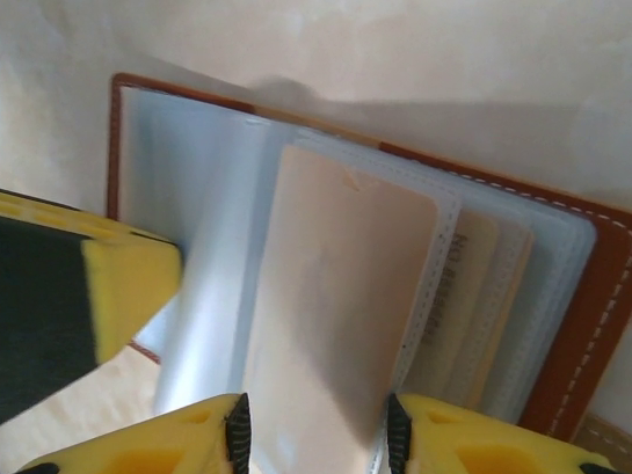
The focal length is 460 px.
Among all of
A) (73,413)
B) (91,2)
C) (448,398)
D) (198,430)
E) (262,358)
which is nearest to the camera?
(198,430)

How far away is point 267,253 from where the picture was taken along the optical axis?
11.7cm

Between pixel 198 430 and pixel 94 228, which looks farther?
pixel 94 228

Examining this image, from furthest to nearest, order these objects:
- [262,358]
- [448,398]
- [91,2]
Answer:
1. [91,2]
2. [262,358]
3. [448,398]

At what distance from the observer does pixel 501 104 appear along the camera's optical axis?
98 millimetres

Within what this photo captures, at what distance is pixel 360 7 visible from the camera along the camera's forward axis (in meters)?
0.112

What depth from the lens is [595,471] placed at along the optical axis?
0.061 m

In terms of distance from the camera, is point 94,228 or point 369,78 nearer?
point 369,78

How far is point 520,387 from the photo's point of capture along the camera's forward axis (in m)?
0.093

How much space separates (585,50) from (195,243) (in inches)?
4.26

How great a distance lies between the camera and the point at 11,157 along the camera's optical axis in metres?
0.221

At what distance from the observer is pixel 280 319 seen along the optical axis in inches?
4.51

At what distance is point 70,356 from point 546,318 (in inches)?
4.50

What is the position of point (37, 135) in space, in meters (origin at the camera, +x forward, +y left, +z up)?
(0.204, 0.125, 0.046)

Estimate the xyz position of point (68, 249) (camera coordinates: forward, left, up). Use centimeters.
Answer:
(11.2, 6.1, -0.3)

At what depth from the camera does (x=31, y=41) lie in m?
0.196

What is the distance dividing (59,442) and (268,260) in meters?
0.202

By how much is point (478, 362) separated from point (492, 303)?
0.043 ft

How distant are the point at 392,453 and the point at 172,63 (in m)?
0.133

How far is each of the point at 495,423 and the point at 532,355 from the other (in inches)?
0.90

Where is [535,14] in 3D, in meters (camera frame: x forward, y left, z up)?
(0.092, -0.044, 0.045)

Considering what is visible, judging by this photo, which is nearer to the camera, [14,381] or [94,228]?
[14,381]

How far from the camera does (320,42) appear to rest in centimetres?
11.9
